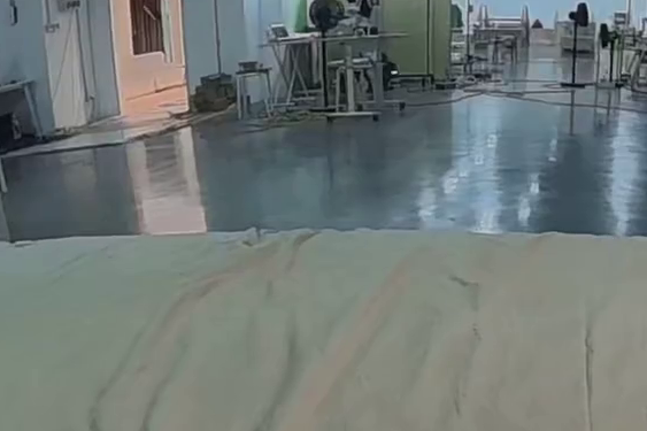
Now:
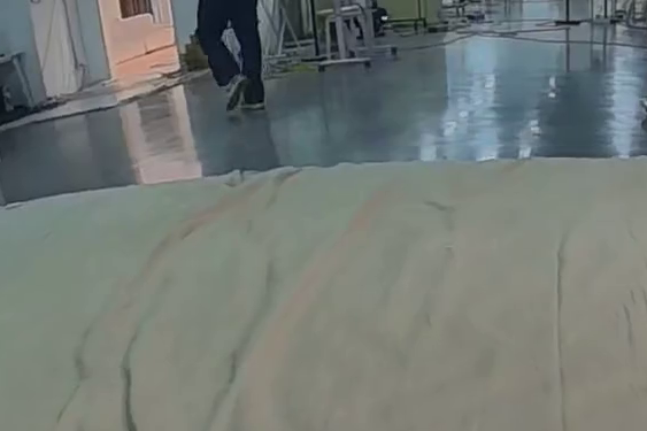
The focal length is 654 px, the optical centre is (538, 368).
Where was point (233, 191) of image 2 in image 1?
[251, 250]
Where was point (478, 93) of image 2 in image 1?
[481, 153]
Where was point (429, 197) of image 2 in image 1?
[453, 271]
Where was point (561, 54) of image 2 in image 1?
[564, 117]
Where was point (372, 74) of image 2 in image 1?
[380, 128]
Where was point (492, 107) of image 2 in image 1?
[494, 168]
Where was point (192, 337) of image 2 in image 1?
[213, 409]
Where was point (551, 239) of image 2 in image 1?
[576, 324]
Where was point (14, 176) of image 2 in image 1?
[18, 205]
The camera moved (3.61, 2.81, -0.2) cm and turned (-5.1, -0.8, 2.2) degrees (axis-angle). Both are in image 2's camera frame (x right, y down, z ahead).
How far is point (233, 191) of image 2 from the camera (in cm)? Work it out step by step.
Same point in image 1: (251, 250)
Lens distortion: too large to triangulate
Depth ≈ 92.7 cm
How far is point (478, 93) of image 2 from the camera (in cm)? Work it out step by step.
Same point in image 1: (481, 153)
Lens distortion: too large to triangulate
Depth ≈ 397.6 cm
